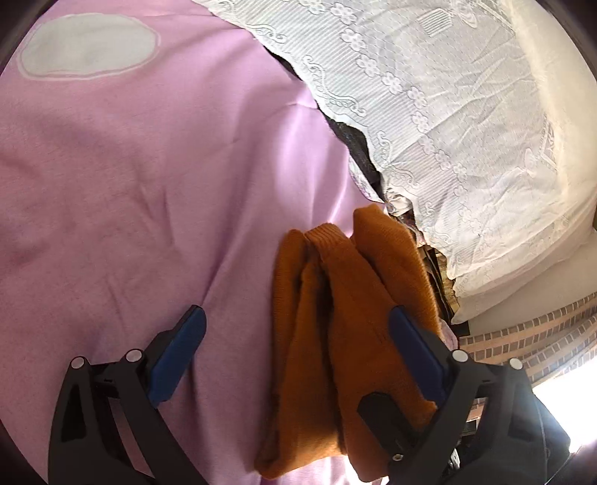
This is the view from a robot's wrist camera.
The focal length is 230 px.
far object point [265, 259] vs point [419, 213]: point [419, 213]
line length point [254, 375] to point [358, 130] (cm): 49.8
distance between point [265, 259] and point [169, 244] (cm): 6.7
3D dist point [253, 74] to point [419, 213] (cm): 51.2
point [169, 244] distance to camera (cm): 10.8
depth reading for point [254, 375] (cm): 11.5
camera range to point [253, 74] (cm): 23.0
